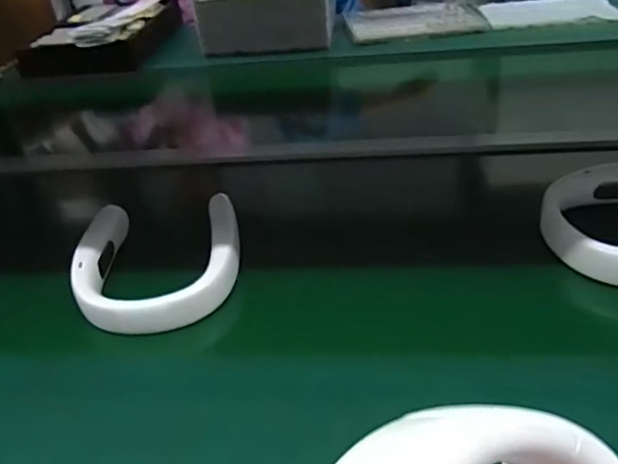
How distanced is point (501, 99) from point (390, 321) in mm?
1570

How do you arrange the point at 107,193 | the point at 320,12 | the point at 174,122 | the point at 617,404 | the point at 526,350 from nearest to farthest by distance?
1. the point at 617,404
2. the point at 526,350
3. the point at 320,12
4. the point at 174,122
5. the point at 107,193

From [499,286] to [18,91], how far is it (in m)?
1.261

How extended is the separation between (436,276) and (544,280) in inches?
4.67

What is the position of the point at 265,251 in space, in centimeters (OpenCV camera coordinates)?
(-17.9, 7.7, 220.8)

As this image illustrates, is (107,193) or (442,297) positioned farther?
(107,193)

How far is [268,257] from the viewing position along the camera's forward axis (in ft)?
7.237

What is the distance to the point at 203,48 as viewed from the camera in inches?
51.07

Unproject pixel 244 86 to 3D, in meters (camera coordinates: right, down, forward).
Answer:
(-0.170, -0.381, 1.400)

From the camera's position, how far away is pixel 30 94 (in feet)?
4.376

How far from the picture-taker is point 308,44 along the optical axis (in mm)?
1308

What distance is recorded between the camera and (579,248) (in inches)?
23.27

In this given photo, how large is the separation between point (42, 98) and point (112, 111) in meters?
0.178

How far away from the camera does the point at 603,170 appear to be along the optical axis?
679 millimetres

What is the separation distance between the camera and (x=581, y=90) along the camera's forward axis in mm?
1766

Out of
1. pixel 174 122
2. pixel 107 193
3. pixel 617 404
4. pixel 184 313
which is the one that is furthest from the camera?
pixel 107 193

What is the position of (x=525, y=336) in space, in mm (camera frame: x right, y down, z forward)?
(206, 99, 527)

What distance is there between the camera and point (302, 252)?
2.076 metres

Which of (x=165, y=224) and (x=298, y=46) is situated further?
(x=165, y=224)

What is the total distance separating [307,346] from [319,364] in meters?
0.024

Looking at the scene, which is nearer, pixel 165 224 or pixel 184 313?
pixel 184 313

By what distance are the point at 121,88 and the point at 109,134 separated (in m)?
0.597

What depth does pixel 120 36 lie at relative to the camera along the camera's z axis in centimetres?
126.5
